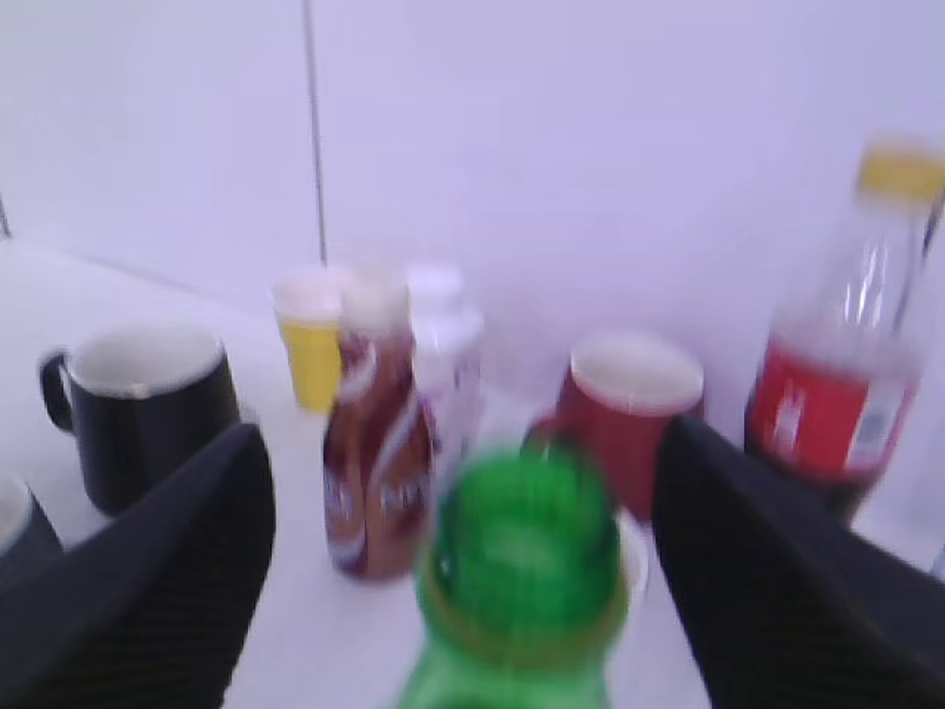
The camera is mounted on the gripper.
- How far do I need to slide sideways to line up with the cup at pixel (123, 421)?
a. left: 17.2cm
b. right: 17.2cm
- a. left: 17.2cm
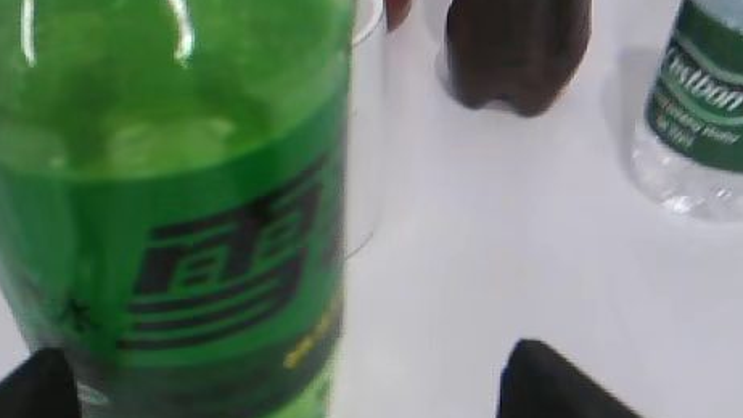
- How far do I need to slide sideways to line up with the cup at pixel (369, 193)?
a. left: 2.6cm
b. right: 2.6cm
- b. right: 2.6cm
